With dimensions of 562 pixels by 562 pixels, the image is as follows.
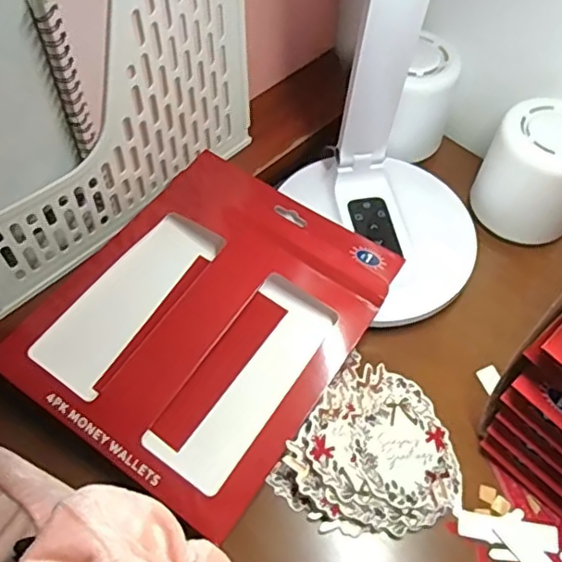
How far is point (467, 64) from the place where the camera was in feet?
1.711

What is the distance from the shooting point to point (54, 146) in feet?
1.276

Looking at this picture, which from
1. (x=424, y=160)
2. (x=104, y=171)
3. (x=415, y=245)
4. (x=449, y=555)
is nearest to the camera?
(x=449, y=555)

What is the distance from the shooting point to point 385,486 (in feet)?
1.196

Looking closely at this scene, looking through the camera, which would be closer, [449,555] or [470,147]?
[449,555]

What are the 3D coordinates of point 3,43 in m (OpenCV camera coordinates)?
(-0.148, -0.127, 0.310)

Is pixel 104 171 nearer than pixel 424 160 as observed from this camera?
Yes

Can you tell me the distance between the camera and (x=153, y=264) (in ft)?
1.432

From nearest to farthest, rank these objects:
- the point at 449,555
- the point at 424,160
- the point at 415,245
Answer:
the point at 449,555, the point at 415,245, the point at 424,160

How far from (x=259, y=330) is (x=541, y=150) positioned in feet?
0.814

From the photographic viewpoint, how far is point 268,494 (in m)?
0.377

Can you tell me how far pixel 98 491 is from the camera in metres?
0.218

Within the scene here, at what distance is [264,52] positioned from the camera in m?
0.550

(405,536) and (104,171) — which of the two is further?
(104,171)

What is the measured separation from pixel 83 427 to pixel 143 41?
245 millimetres

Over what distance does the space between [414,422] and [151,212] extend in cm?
24.6

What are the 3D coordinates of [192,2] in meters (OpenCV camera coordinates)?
(-0.058, -0.183, 0.381)

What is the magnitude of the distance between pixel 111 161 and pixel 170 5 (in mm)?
111

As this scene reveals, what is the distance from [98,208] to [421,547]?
12.54 inches

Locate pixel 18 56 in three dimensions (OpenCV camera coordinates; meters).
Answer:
(-0.145, -0.124, 0.322)

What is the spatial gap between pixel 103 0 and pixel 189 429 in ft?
0.868

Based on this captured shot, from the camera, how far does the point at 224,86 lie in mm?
460

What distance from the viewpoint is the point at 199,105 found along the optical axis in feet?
1.475
